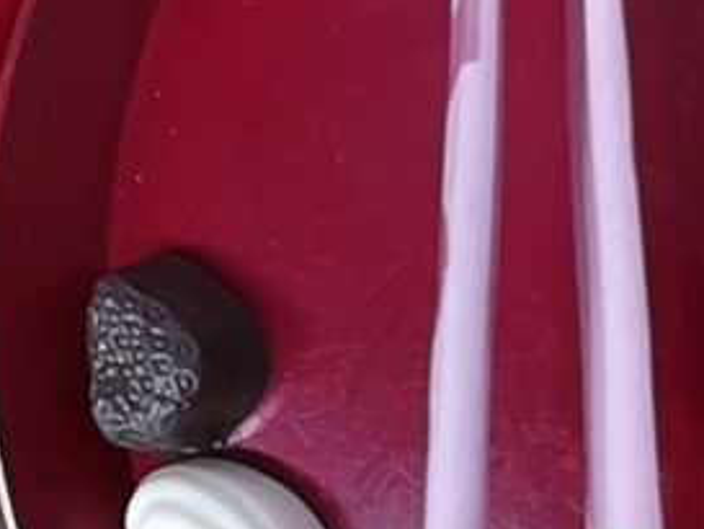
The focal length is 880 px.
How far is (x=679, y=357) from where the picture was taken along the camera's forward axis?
11.4 centimetres

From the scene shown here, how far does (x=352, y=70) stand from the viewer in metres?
0.140

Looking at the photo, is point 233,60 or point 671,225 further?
point 233,60

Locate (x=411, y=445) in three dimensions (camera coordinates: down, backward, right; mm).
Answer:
(27, -129, 9)

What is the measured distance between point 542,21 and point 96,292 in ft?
0.265

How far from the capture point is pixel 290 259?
14.1 centimetres

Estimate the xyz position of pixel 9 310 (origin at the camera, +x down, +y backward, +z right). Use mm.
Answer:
(7, -139, -57)

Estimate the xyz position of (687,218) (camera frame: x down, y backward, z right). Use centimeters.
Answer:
(-0.7, -11.6, 4.7)

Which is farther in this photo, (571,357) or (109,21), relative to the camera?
(109,21)

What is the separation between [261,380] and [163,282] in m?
0.022

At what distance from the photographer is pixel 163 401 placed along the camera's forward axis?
5.04 inches

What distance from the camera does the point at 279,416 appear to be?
0.138m

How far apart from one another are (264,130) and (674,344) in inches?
2.93

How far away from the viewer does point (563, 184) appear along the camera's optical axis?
0.124 m

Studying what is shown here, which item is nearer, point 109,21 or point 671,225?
point 671,225

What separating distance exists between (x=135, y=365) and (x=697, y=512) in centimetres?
8.5

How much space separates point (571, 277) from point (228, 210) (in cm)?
5.8

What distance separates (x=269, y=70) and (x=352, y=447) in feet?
0.208

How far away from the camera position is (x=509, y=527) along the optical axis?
122 mm

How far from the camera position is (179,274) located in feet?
0.463

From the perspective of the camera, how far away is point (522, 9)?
13.0cm
